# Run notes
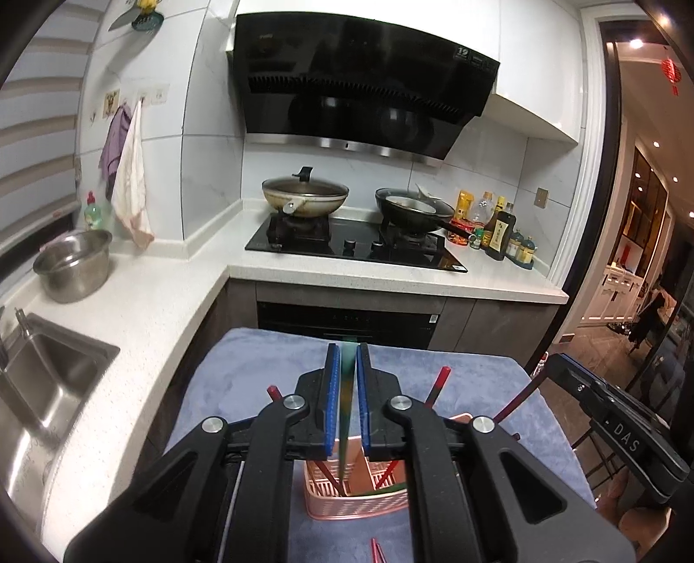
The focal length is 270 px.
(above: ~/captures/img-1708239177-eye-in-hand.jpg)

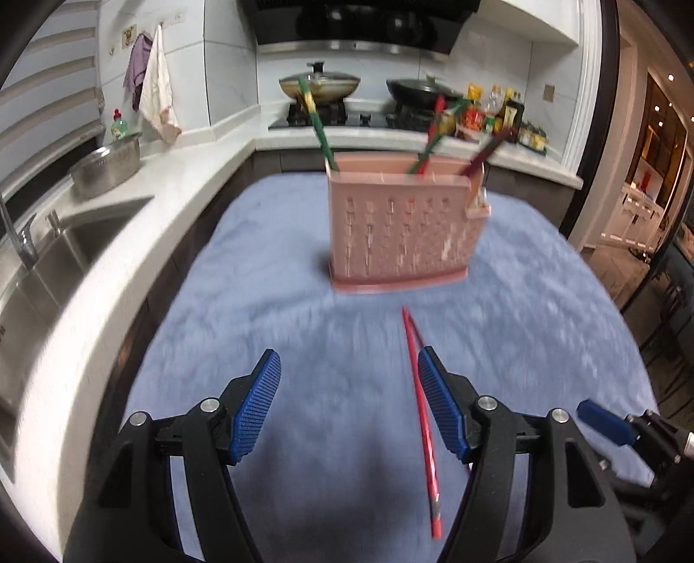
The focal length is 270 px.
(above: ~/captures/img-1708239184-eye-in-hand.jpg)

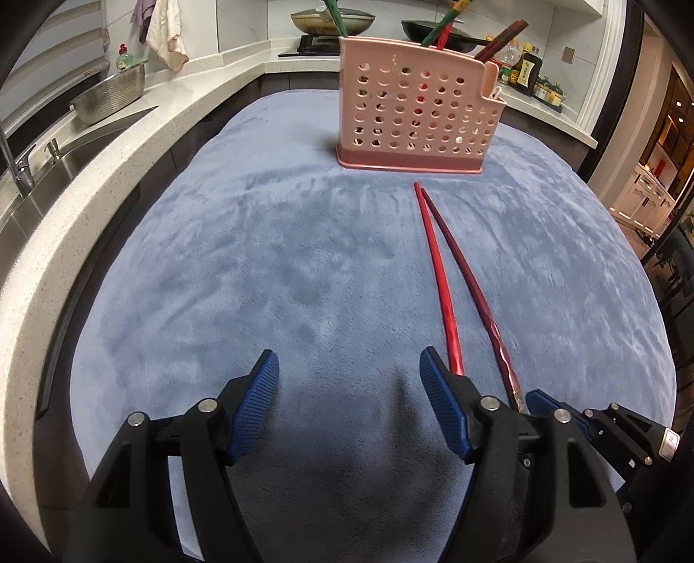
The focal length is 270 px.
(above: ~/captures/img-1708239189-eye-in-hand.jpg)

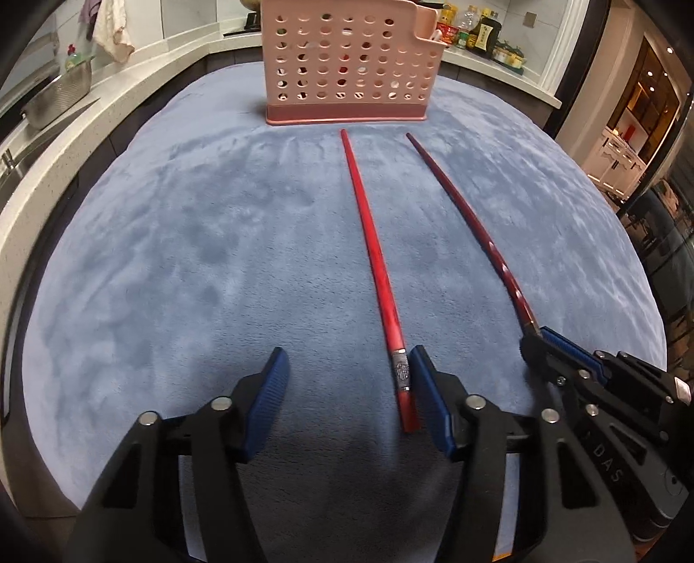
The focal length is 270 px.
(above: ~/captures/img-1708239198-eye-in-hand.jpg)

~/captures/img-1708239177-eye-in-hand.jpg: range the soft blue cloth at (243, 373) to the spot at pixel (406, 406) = 17.6in.
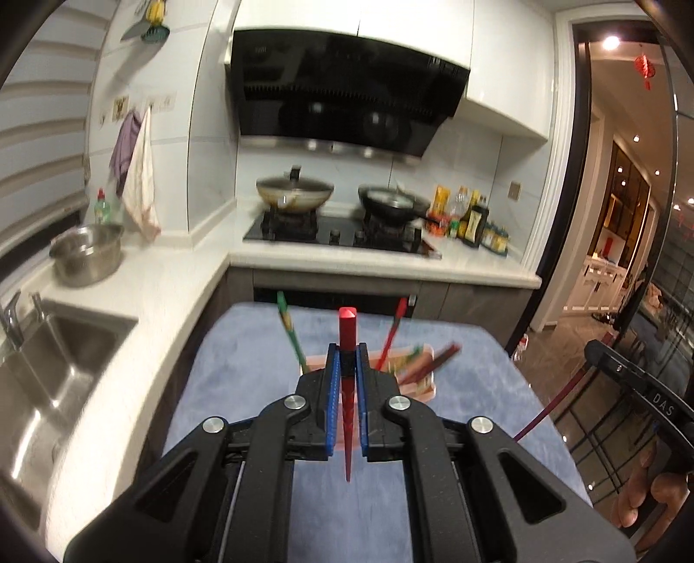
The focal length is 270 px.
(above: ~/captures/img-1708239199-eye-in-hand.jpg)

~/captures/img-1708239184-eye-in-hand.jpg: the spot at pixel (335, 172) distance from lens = 9.0in.
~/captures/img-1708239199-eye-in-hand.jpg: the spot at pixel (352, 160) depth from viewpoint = 49.1in.
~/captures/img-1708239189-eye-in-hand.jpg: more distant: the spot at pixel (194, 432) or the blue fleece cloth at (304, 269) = The blue fleece cloth at (304, 269).
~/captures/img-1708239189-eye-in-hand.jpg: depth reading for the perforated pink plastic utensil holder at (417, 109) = 8.6in.
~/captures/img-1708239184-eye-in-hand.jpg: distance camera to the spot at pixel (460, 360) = 9.7in.
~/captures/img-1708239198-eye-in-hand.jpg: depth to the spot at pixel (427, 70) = 8.2in.
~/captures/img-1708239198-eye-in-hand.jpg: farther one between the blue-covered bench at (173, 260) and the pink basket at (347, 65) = The pink basket.
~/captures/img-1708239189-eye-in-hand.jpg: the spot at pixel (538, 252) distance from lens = 8.4in.
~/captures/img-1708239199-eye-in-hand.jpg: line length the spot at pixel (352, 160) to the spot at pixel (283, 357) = 42.1in.
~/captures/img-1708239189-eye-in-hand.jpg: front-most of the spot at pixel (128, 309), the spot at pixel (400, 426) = The spot at pixel (400, 426).
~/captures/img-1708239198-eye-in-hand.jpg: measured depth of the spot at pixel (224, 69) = 15.2in.
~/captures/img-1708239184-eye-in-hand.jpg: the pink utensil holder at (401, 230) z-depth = 10.3in.
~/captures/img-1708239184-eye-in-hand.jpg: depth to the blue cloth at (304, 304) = 11.8in.
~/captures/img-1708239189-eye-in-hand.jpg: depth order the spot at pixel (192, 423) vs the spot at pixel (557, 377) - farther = The spot at pixel (557, 377).
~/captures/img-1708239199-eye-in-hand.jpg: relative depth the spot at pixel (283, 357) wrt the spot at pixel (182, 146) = -3.9in.
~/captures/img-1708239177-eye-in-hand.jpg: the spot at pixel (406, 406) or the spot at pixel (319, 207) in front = The spot at pixel (406, 406).
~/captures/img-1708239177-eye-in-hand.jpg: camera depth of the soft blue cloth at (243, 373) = 17.6in.
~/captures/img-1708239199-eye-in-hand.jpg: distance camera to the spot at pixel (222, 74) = 26.7in.
